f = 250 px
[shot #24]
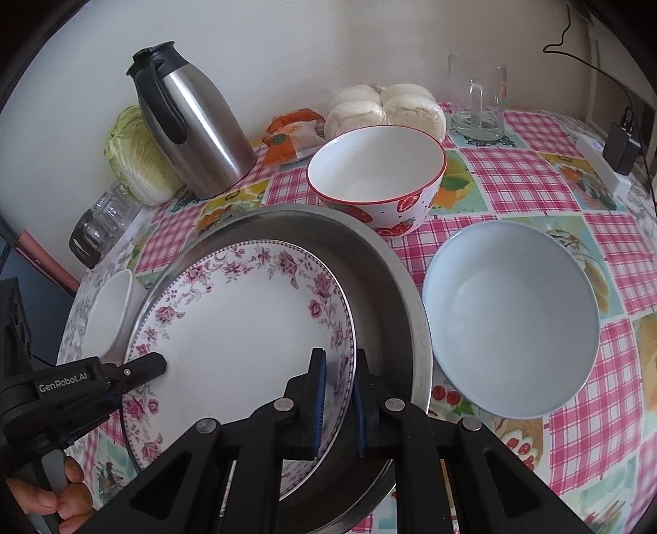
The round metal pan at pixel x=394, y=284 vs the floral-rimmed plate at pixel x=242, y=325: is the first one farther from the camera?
no
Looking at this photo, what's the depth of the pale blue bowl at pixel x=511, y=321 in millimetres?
127
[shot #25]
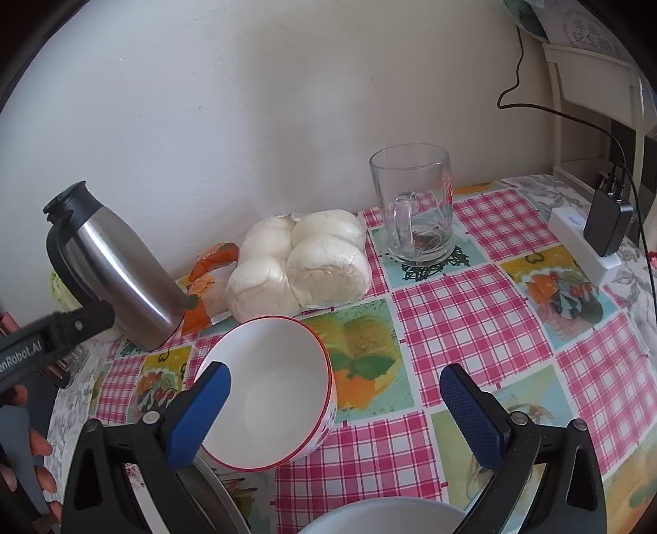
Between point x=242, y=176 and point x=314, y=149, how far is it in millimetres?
124
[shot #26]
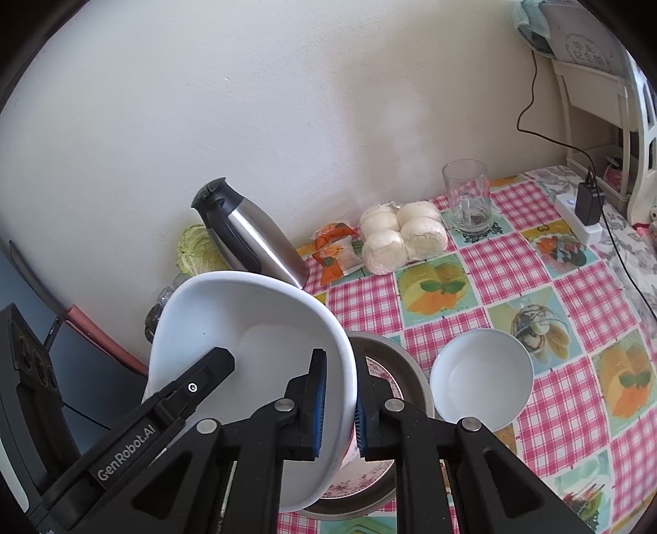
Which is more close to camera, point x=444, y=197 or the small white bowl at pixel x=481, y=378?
small white bowl at pixel x=481, y=378
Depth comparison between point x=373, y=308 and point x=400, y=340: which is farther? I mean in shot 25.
point x=373, y=308
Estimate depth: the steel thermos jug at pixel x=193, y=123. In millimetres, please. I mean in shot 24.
247
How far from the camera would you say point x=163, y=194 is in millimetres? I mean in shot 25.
349
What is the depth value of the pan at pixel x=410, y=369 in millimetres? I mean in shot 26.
249
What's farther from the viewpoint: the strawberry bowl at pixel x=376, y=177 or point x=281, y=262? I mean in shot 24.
strawberry bowl at pixel x=376, y=177
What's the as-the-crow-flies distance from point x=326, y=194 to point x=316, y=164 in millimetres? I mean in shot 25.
56
